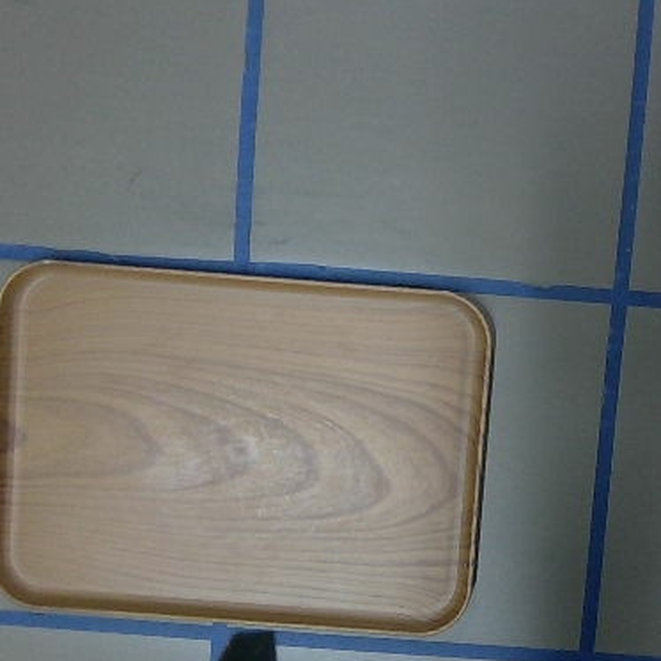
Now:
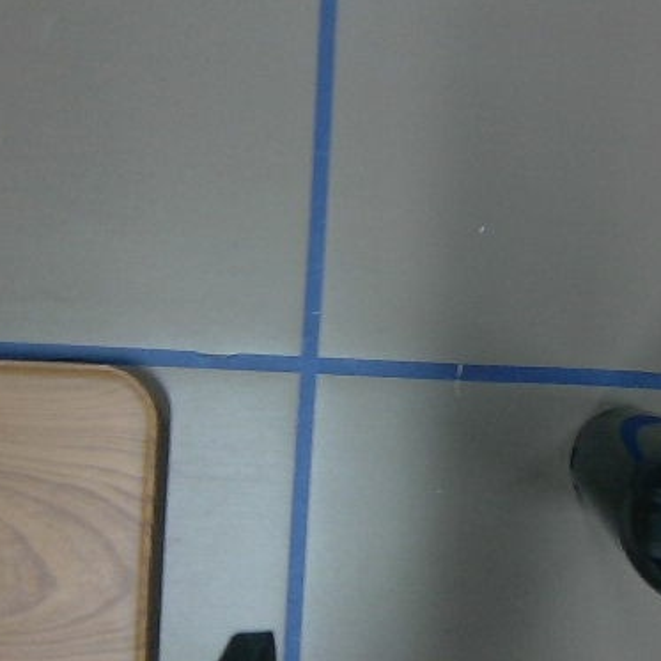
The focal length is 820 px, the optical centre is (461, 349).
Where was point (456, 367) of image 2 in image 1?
out of view
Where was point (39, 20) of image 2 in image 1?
out of view
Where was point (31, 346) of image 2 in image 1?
[373, 273]
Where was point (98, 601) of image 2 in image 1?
[426, 503]
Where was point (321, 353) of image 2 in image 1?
[632, 287]
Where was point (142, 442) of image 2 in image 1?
[470, 362]
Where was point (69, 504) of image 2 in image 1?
[404, 416]
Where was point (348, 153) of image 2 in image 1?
out of view
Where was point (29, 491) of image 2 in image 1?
[368, 404]
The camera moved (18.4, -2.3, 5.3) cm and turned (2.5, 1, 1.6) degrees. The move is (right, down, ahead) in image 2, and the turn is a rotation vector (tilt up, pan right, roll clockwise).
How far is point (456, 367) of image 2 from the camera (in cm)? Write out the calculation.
Same point in image 1: out of view, so can't triangulate
Estimated depth ~ 48.5 cm
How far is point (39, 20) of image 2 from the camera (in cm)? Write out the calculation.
Same point in image 1: out of view, so can't triangulate
Estimated depth ~ 47.2 cm
